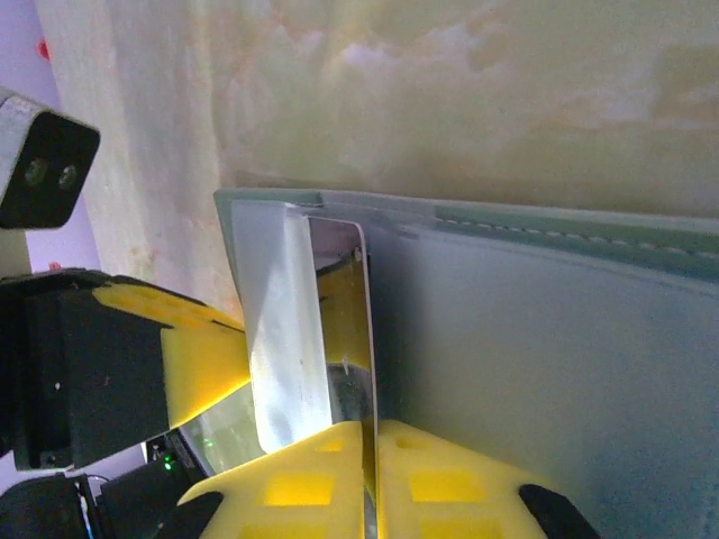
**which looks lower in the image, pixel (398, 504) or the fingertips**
Pixel (398, 504) is lower in the image.

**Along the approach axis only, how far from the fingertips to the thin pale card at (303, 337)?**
3.0 cm more.

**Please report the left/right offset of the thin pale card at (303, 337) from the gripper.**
1.8 cm to the left or so.

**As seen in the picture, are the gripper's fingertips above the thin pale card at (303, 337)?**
No.

